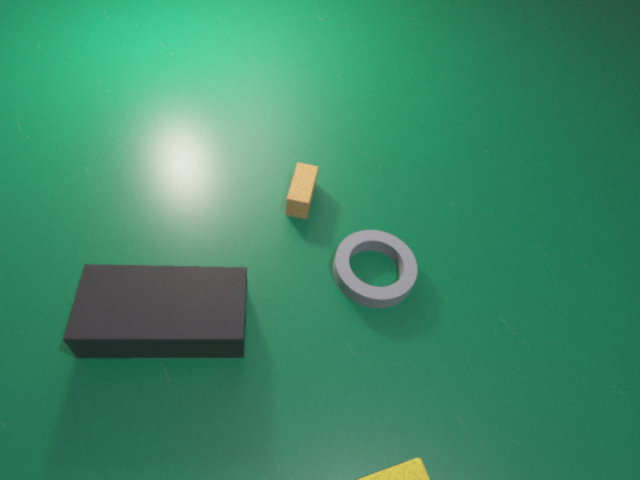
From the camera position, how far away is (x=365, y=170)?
2.587ft

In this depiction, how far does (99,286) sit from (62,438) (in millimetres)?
163

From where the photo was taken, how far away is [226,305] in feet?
1.817

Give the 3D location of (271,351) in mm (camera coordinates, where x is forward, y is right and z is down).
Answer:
(582, -59, 136)

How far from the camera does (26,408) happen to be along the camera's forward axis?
1.681 ft

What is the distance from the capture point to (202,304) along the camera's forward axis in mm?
551

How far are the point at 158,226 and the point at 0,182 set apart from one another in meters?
0.241

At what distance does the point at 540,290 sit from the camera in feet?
2.242

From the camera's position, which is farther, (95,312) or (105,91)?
(105,91)

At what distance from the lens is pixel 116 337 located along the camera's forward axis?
516mm

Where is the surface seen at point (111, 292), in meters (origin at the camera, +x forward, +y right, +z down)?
(0.547, -0.239, 0.060)

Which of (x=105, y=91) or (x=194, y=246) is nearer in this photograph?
(x=194, y=246)

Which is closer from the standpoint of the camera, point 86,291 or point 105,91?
point 86,291

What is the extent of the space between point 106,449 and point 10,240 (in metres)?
0.318

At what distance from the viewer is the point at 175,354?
55.5 cm

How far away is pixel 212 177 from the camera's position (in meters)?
0.740

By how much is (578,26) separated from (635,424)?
98.9 cm

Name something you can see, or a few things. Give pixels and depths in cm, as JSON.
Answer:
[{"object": "box", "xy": [158, 312], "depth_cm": 53.9}]
